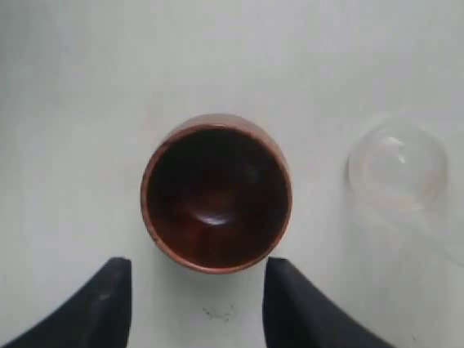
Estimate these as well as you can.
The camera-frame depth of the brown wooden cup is 9 in.
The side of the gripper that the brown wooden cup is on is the right.
